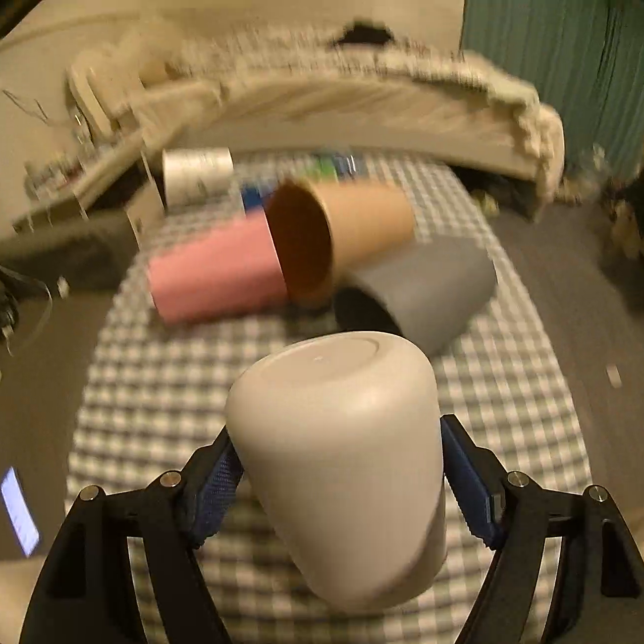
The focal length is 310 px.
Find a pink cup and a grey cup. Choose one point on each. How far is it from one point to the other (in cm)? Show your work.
Pink cup: pixel (226, 271), depth ≈ 18.7 cm
Grey cup: pixel (422, 294), depth ≈ 16.0 cm
Gap across the image ≈ 12.1 cm
Depth gap = 18.7 − 16.0 = 2.7 cm
Total distance = √(gap across the image² + depth gap²) = √(12.1² + 2.7²) = 12.4 cm
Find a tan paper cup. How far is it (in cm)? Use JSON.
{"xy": [355, 213], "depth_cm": 17.4}
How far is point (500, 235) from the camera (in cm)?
118.3
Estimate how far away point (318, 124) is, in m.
0.92
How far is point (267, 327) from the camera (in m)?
0.22
